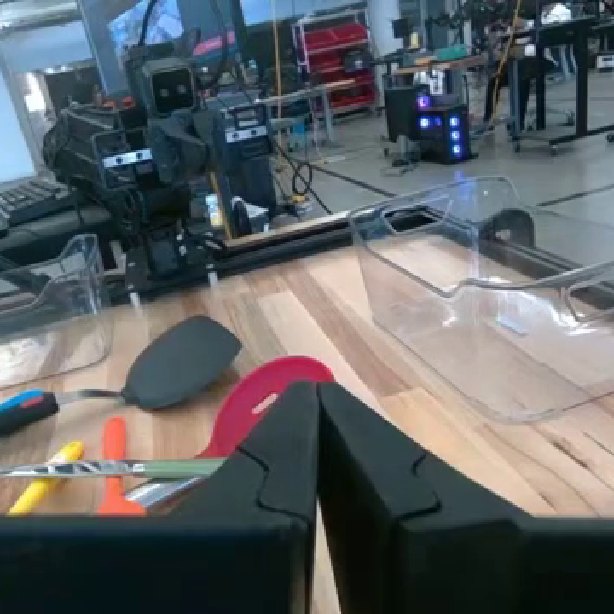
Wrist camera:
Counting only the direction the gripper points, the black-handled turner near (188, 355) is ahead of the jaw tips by thirty-seven centimetres.
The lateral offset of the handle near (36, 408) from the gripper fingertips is twenty centimetres left.
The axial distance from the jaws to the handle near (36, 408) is thirty-one centimetres.
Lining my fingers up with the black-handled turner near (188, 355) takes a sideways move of eight centimetres left.
